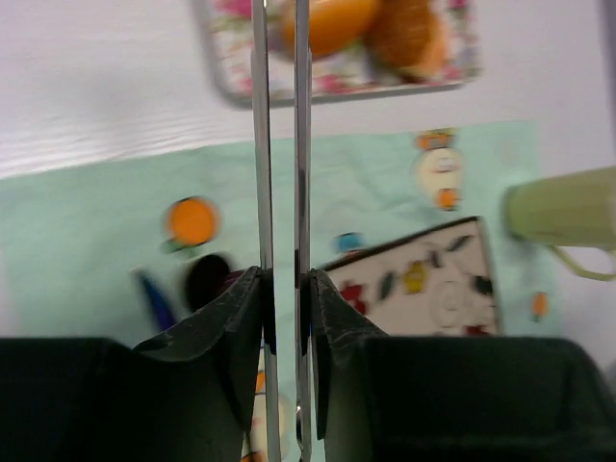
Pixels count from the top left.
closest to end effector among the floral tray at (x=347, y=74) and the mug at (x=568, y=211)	The floral tray.
